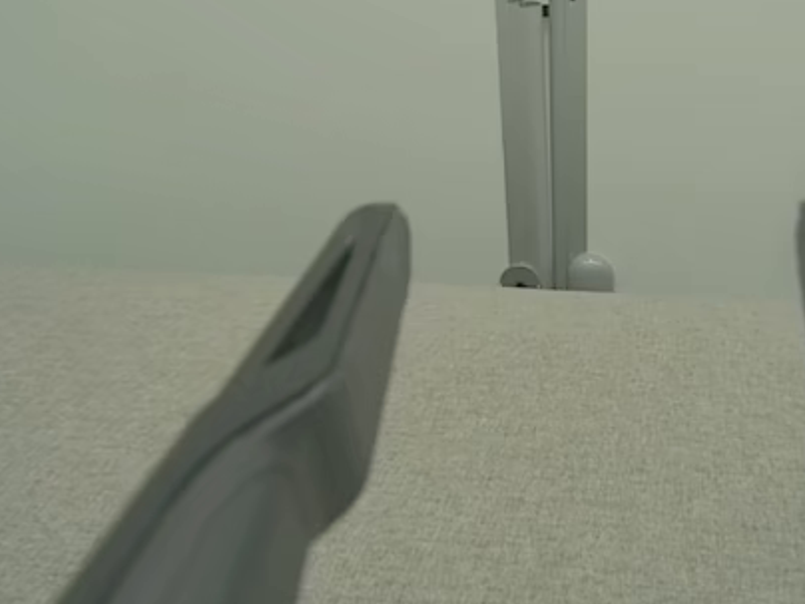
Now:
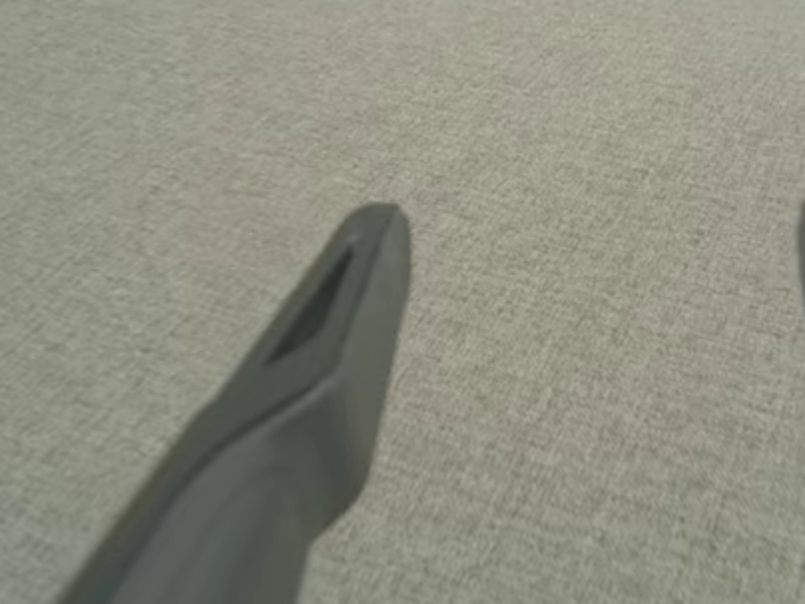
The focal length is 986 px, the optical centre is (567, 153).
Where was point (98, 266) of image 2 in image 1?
[11, 533]
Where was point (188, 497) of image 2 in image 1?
on the gripper
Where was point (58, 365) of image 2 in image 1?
[0, 593]
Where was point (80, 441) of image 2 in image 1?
out of view
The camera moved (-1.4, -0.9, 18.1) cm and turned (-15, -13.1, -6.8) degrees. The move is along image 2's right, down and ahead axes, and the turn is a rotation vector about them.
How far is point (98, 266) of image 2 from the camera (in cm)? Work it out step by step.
Same point in image 1: (11, 533)
Lens distortion: small
Corrected for the turn = (11, 533) rotated by (15, 13.1, 6.8) degrees = (279, 191)
Parallax in x = 279 - 98 = 181 px
Pixels from centre = 279 - 567 = -288 px
Depth = (focal length * move right - pixels from centre * move ahead) / parallax = (986 * (-1.4) - (-288) * 18.1) / 181 = (-1380.4 - (-5212.8)) / 181 = 3832.4 / 181 = 21.2 cm
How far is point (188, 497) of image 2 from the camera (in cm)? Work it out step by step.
Same point in image 1: it moves with the camera, so can't triangulate
Depth ~ 7.2 cm
